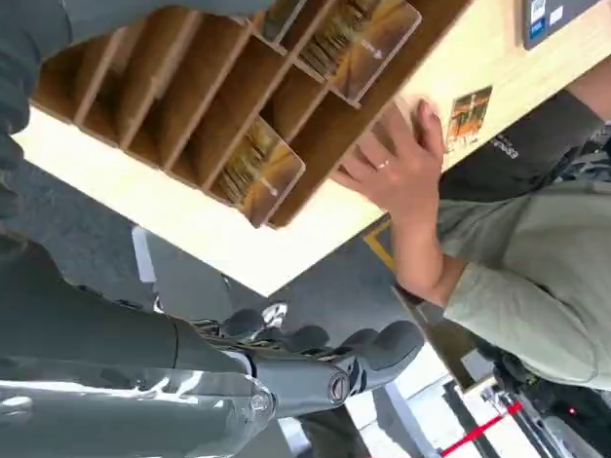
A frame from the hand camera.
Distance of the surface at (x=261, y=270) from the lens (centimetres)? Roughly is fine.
54 centimetres
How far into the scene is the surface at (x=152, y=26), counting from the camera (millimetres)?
234 millimetres
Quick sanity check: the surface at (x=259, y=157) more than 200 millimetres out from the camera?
yes
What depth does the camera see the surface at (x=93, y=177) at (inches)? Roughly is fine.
14 inches
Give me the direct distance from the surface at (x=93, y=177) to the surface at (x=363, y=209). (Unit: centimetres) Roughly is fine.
33 centimetres
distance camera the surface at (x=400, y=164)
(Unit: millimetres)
460 millimetres
